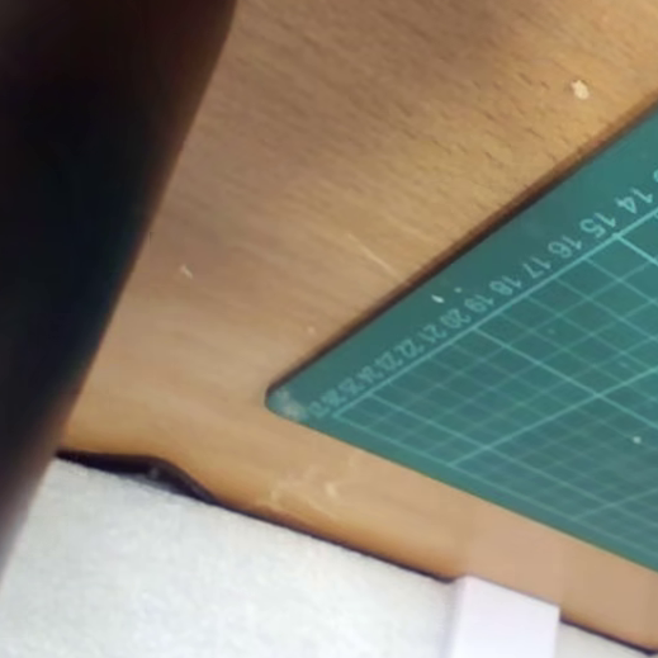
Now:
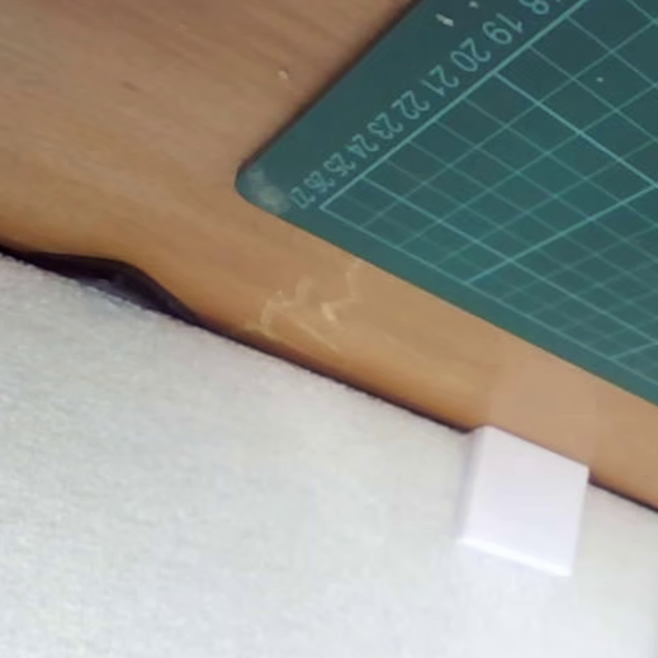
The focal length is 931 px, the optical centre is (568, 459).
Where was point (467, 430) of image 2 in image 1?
[449, 580]
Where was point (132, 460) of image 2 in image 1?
[160, 626]
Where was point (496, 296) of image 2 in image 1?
[474, 473]
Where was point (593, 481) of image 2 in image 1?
[564, 619]
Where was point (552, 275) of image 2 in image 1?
[521, 458]
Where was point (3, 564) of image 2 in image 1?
out of view
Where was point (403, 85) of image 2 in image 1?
[404, 336]
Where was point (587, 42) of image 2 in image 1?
[541, 310]
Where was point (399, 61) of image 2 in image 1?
[401, 321]
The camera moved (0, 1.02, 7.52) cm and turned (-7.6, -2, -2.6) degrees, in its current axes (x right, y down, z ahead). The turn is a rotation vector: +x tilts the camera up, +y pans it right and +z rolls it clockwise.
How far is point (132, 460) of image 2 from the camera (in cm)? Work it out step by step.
Same point in image 1: (160, 626)
Lens distortion: small
With the camera's turn undone = (160, 626) rotated by (7.6, 2, 2.6) degrees = (199, 482)
Shift in x = 199 - 132 = 67 px
Pixels from centre = 199 - 568 = -369 px
Depth = (focal length × move right - pixels from centre × move ahead) / shift = (931 × 0 - (-369) × 7.52) / 67 = (0 - (-2774.88)) / 67 = 2774.88 / 67 = 41.4 cm
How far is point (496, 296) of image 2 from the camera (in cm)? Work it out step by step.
Same point in image 1: (474, 473)
Lens distortion: small
With the camera's turn undone = (474, 473) rotated by (7.6, 2, 2.6) degrees = (508, 346)
Shift in y = 346 - 296 = 50 px
Pixels from centre = 346 - 459 = -113 px
Depth = (focal length × move down - pixels from centre × move ahead) / shift = (931 × 1.02 - (-113) × 7.52) / 50 = (949.62 - (-849.76)) / 50 = 1799.38 / 50 = 36.0 cm
